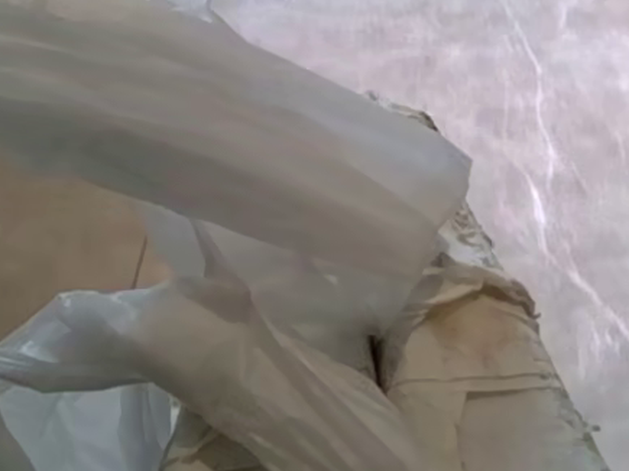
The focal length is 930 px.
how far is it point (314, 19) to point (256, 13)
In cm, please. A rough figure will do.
I get 7 centimetres.

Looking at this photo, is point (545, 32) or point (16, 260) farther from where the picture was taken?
Point (545, 32) is farther.

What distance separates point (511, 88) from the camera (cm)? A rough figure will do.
Close to 106 centimetres.

